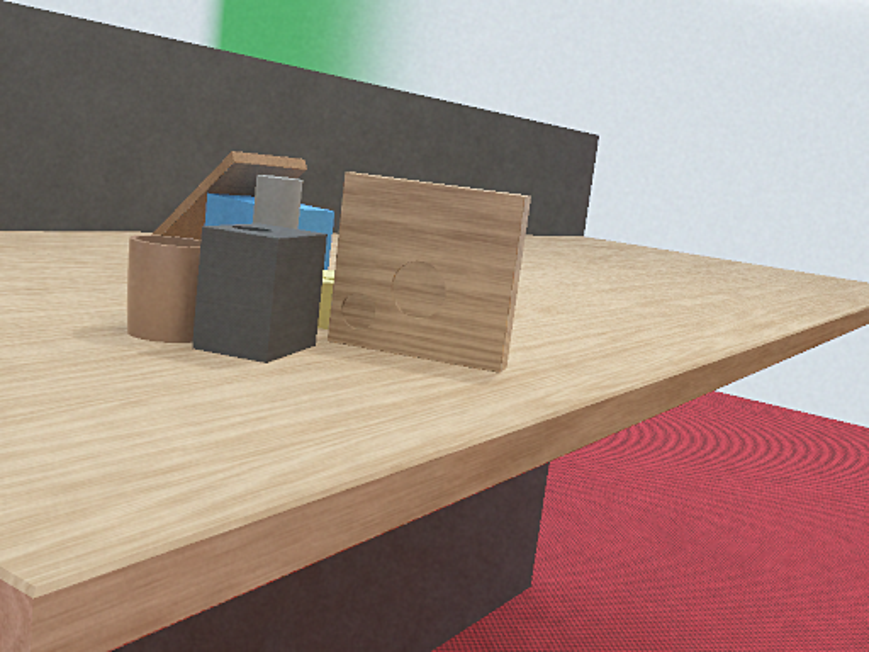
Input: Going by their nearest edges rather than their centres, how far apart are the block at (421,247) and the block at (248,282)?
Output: 1.9 cm
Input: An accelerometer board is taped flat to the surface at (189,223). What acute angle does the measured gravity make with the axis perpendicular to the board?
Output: 33°
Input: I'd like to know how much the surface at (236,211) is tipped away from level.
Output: 89°
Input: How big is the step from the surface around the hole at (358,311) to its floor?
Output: 0.3 cm
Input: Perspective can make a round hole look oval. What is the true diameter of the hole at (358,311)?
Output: 2.5 cm
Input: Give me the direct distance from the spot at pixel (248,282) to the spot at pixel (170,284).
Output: 5.2 cm
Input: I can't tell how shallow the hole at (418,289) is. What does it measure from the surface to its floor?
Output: 0.4 cm
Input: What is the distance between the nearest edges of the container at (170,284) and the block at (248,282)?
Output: 0.6 cm
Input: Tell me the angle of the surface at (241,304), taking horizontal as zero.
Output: 90°
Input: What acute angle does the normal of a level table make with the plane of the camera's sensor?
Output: 10°
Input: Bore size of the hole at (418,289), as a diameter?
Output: 3.8 cm
